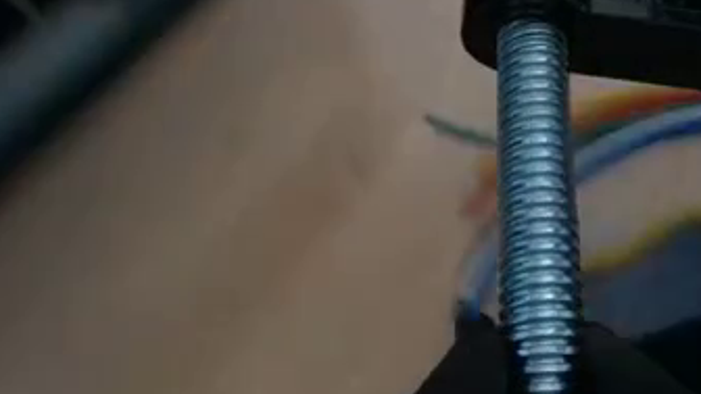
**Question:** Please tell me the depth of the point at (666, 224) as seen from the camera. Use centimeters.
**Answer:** 28.2 cm.

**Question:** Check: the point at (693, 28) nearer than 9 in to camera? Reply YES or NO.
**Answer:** YES.

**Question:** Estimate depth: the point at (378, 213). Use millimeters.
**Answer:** 323 mm.

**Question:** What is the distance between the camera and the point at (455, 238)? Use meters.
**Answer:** 0.304 m.

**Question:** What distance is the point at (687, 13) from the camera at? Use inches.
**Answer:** 4.4 in.

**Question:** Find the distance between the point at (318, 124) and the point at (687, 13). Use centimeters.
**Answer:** 27.0 cm.

